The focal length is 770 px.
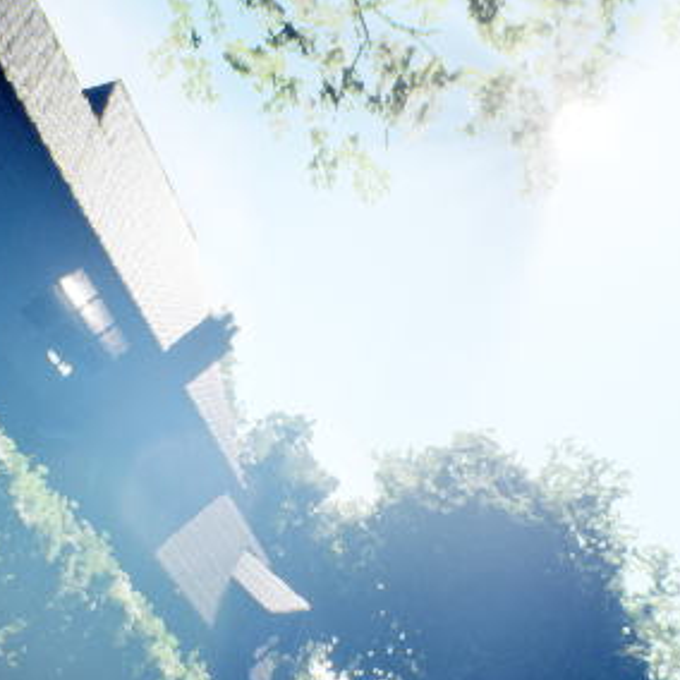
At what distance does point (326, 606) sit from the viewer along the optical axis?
5745 cm

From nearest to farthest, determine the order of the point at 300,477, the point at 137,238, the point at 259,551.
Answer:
the point at 137,238 → the point at 259,551 → the point at 300,477

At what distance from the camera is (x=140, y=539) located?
73.3ft

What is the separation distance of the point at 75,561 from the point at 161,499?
49.9 ft

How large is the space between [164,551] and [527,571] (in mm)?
29634

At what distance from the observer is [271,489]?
7404cm

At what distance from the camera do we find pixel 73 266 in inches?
725

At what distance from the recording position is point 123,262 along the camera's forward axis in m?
19.4

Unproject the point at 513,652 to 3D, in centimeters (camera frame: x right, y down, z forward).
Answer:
(1026, 1894, 4516)

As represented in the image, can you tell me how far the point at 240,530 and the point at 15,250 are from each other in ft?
57.6

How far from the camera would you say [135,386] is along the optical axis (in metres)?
20.0

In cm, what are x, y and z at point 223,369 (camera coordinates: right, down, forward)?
(-1087, 312, 6964)

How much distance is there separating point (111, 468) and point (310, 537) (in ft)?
173

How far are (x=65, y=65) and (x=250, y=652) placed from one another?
20768mm

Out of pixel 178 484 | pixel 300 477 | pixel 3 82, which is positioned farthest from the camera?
pixel 300 477

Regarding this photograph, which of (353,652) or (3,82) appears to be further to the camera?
(353,652)

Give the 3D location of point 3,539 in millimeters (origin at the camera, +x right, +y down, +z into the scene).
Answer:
(-3851, 2306, 8244)

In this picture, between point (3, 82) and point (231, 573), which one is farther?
point (231, 573)

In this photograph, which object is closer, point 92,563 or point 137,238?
point 92,563

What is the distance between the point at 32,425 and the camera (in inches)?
738

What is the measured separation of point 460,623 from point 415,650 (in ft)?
19.5

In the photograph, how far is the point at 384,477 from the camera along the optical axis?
53293 millimetres

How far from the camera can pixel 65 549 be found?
32.6ft
